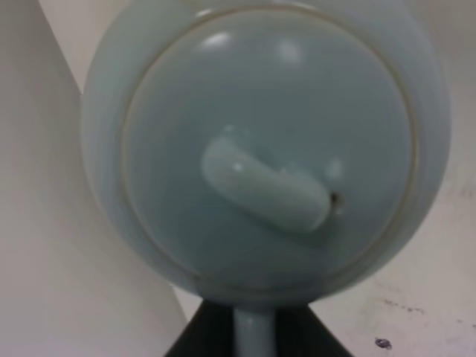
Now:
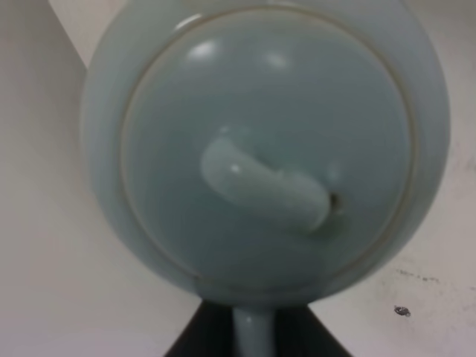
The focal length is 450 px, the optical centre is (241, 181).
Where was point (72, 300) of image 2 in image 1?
[32, 320]
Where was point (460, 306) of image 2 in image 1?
[444, 338]
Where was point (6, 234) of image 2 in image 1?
out of view
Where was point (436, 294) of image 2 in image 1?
[420, 325]
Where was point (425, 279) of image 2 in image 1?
[409, 309]
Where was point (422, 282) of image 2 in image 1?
[407, 312]
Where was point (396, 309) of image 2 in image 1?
[377, 341]
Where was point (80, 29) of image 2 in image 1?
[70, 33]
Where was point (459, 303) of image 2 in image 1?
[443, 336]
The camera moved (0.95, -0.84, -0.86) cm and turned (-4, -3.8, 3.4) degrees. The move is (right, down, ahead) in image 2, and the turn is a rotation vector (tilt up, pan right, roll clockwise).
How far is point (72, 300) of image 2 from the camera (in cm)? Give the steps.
Match in image 1: (32, 320)
Lens distortion: small
Without the rotation = (32, 320) rotated by (4, 3.8, -3.4) degrees = (78, 294)
Disparity in x = 78 - 72 = 6 px, too small to triangulate
Estimated depth: about 43.6 cm
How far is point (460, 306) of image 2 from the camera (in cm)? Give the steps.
Match in image 1: (444, 338)
Lens distortion: small
Without the rotation = (444, 338) rotated by (4, 3.8, -3.4) degrees = (485, 295)
Disparity in x = 485 - 460 = 25 px
Pixels from centre = 485 - 241 = 244 px
Depth = (focal length * move right - pixels from centre * move ahead) / disparity = (450 * 0.95 - 244 * (-0.86)) / 25 = (427.5 - (-209.84)) / 25 = 637.34 / 25 = 25.5 cm
